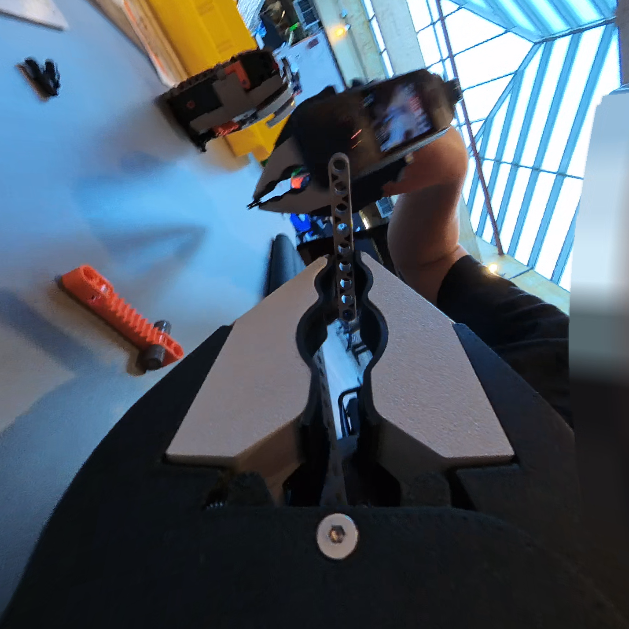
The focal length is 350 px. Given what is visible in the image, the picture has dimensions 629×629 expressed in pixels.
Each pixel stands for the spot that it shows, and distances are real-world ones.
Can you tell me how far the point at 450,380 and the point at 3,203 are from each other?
0.152 meters

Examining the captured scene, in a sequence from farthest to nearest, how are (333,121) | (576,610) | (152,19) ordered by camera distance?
1. (152,19)
2. (333,121)
3. (576,610)

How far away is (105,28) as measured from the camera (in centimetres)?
27.9

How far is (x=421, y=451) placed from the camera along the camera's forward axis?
2.59 inches

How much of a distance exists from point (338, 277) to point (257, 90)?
290 millimetres

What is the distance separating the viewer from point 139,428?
7.5 cm

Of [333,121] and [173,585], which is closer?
[173,585]

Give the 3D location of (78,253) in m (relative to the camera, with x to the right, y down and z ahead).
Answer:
(-0.092, -0.025, 0.150)

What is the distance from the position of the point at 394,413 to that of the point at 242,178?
20.66 inches

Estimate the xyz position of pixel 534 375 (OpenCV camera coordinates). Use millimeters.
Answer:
(224, 60, 342)

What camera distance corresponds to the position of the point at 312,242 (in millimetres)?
1004

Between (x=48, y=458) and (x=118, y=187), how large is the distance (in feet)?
0.475

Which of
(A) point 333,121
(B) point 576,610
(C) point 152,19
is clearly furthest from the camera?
(C) point 152,19

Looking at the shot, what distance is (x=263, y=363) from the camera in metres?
0.086

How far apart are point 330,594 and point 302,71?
415.9 centimetres

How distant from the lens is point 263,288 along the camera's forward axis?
0.377 metres

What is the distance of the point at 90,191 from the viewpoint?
17.4 cm

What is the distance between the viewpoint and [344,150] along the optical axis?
0.181m

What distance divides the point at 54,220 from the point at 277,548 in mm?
149

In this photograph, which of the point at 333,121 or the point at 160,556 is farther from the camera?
the point at 333,121

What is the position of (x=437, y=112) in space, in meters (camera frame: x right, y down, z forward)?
(0.079, -0.129, 0.209)

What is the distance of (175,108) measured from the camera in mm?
343
